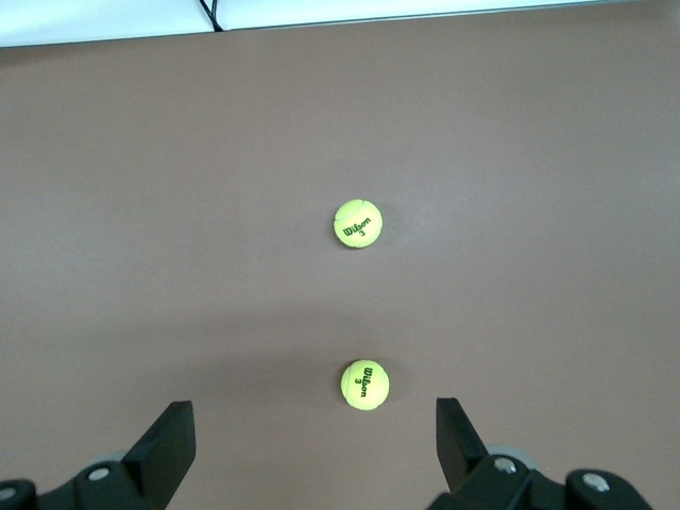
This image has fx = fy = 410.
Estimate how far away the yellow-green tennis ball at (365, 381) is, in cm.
55.2
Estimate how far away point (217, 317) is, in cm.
62.5
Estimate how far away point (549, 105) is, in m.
0.62
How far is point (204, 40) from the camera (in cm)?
62.5
